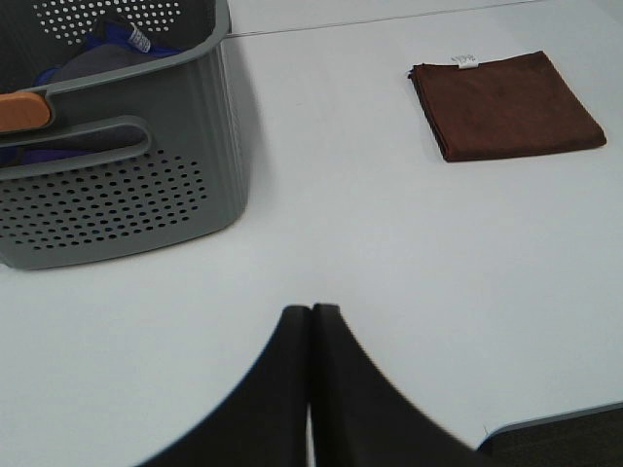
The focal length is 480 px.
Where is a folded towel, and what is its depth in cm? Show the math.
Position in the image: (506, 106)
Endpoints: (425, 115), (578, 99)
Apparent size = sqrt((578 - 425)^2 + (115 - 99)^2) = 154 px
Actual size: about 17.1 cm
Distance from the camera = focal length * actual size / apparent size = 480 * 17.1 / 154 = 53.3 cm
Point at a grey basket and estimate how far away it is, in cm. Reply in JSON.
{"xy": [128, 186], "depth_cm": 37.6}
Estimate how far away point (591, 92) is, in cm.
56.6
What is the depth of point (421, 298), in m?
0.404
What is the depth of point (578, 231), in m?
0.442
